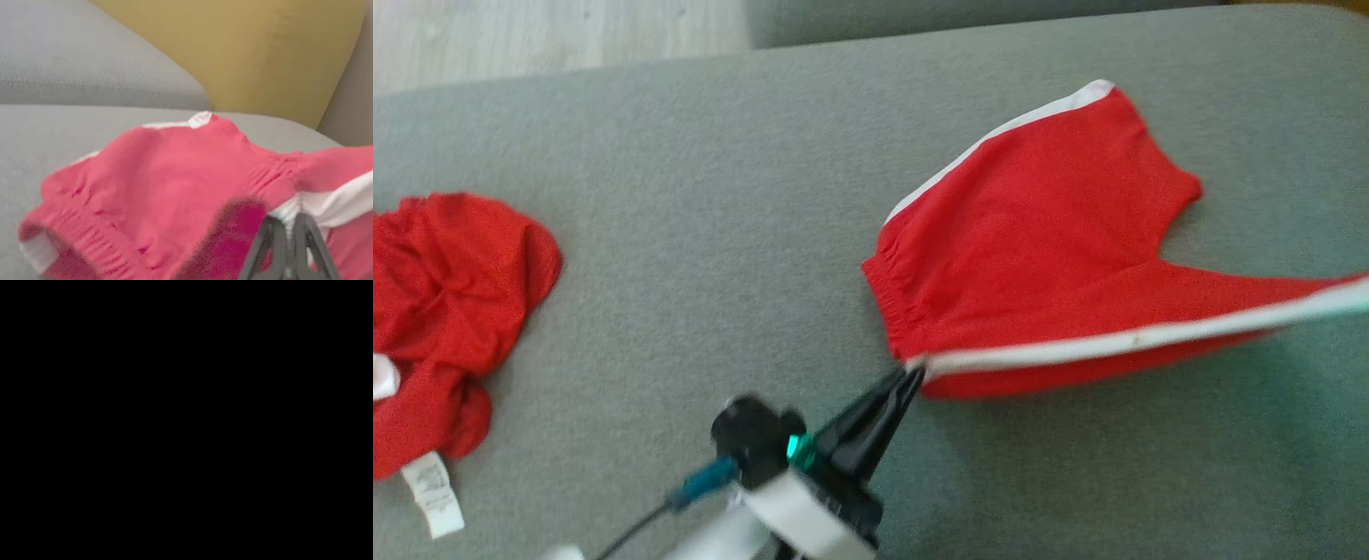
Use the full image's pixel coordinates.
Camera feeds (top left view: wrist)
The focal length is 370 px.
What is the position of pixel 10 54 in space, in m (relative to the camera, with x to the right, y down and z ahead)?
(-0.227, -0.110, 0.582)

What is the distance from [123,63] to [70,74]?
0.379 ft

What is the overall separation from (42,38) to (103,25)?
25.6cm

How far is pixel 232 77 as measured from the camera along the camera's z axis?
2.652 ft

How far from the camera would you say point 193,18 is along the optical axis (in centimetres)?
89.6

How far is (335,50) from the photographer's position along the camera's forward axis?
0.831 meters

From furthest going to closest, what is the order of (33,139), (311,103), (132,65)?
(311,103), (132,65), (33,139)

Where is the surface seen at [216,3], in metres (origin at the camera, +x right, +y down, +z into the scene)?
(0.068, -0.290, 0.842)

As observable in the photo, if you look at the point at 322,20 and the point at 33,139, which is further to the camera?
the point at 322,20

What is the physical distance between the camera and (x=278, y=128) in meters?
0.583

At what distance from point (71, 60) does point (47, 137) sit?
32.2cm

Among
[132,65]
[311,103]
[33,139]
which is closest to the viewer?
[33,139]

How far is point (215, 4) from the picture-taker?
0.843 m

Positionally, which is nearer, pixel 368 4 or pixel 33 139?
pixel 33 139

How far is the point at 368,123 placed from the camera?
0.882 m

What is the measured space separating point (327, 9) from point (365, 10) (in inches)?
6.12

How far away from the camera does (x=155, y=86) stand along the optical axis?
27.09 inches

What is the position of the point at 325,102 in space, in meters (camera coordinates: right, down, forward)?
(0.356, -0.102, 0.923)

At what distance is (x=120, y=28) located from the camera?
0.946 metres

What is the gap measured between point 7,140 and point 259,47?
0.556 meters

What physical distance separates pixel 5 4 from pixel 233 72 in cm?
40.5

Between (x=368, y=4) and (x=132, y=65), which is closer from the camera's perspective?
(x=132, y=65)

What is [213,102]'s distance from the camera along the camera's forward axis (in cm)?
84.5
